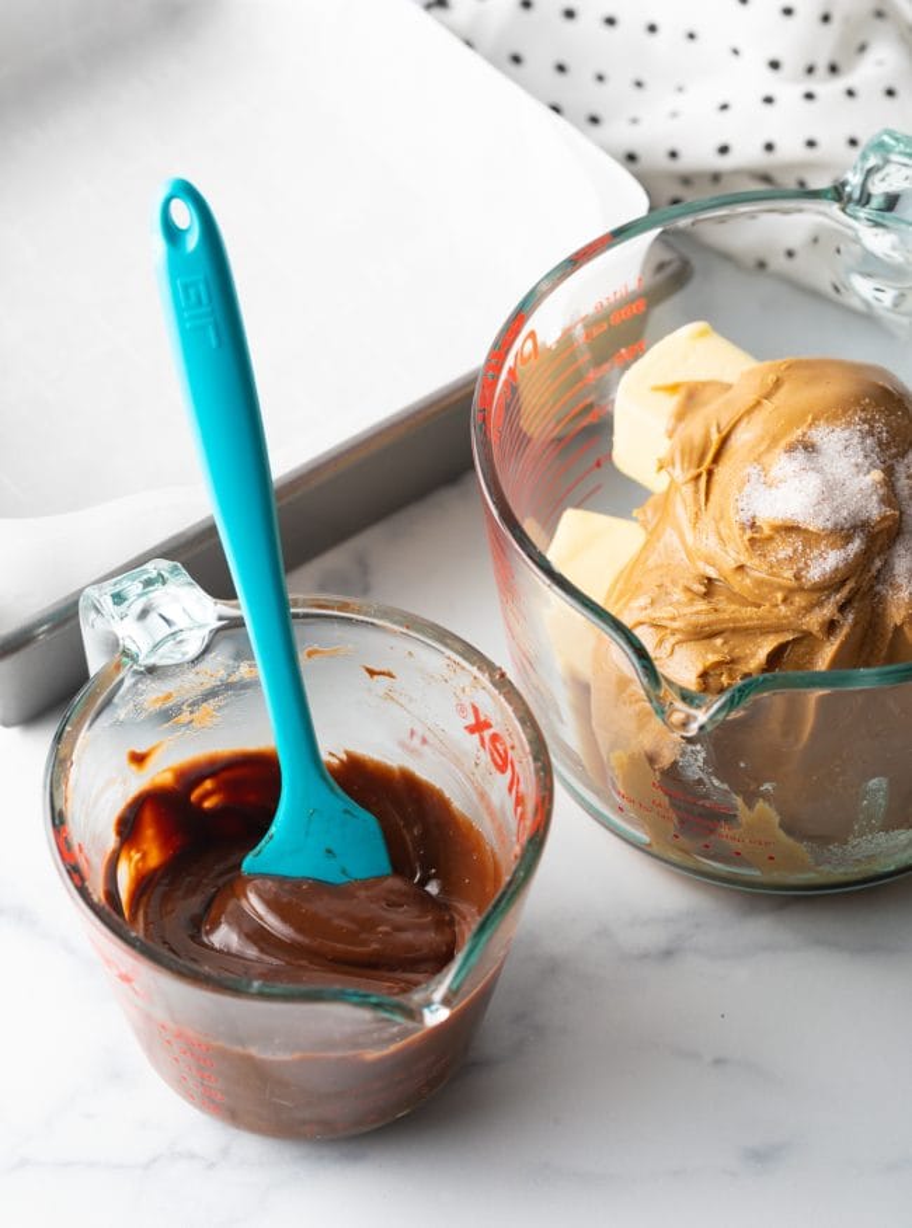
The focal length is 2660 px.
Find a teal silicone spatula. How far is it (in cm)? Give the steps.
Position in the image: (253, 545)
Opposite edges: (174, 180), (331, 882)
Size in pixels = √((331 − 174)² + (882 − 180)²) = 719 px
True size ≈ 15.7 cm
Depth = focal length × true size ÷ size in pixels = 2660 × 15.7 ÷ 719 = 58.1 cm
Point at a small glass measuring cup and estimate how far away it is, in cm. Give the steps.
Position in the image: (354, 709)
Opposite edges: (177, 566), (358, 1130)
Size in pixels = √((358 − 177)² + (1130 − 566)²) = 592 px
True size ≈ 14.0 cm
Depth = focal length × true size ÷ size in pixels = 2660 × 14.0 ÷ 592 = 62.9 cm
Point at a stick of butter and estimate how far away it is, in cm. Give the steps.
Position in the image: (591, 574)
Opposite edges: (564, 675), (601, 512)
Size in pixels = √((601 − 564)² + (675 − 512)²) = 167 px
True size ≈ 4.4 cm
Depth = focal length × true size ÷ size in pixels = 2660 × 4.4 ÷ 167 = 70.1 cm
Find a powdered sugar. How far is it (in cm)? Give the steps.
Position in the image: (818, 483)
Opposite edges: (738, 504), (879, 468)
Size in pixels = √((879 − 738)² + (504 − 468)²) = 146 px
True size ≈ 3.5 cm
Depth = focal length × true size ÷ size in pixels = 2660 × 3.5 ÷ 146 = 63.8 cm
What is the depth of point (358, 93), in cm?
88.6
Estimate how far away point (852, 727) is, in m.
0.614
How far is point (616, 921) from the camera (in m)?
0.685
